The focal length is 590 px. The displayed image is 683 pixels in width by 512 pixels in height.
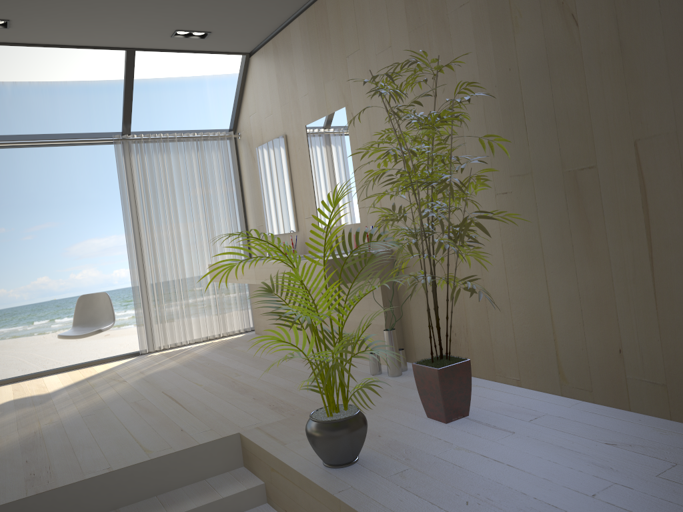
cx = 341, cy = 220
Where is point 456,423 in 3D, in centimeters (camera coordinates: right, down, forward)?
(53, 94, 273)

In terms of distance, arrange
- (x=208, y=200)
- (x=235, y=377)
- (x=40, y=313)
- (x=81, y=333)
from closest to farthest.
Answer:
(x=235, y=377)
(x=81, y=333)
(x=208, y=200)
(x=40, y=313)

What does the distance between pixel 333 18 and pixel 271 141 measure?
147 centimetres

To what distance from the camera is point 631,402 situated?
259 centimetres

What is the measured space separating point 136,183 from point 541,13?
13.5ft

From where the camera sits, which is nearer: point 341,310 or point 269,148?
point 341,310

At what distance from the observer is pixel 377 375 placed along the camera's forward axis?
3770mm

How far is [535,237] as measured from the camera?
2947 mm

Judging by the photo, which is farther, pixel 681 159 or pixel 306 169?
pixel 306 169

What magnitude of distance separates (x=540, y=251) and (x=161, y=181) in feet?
12.9

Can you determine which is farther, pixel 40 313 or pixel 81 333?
pixel 40 313

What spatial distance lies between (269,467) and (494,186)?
5.89 ft

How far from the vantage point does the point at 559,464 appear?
2167 millimetres

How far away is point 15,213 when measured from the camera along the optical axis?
561 inches

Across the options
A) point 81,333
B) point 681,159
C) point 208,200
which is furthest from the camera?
point 208,200

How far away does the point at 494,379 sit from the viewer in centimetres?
331

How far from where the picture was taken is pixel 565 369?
9.44 ft

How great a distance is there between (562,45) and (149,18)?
3.19 metres

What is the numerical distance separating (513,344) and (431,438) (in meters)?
0.83

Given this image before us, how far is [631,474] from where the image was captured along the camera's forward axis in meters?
2.02

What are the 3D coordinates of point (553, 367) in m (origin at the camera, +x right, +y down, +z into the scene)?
(1.05, 0.73, 2.94)

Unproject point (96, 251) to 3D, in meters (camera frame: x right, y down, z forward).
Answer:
(-6.21, 0.77, 14.95)

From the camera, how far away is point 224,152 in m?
6.11
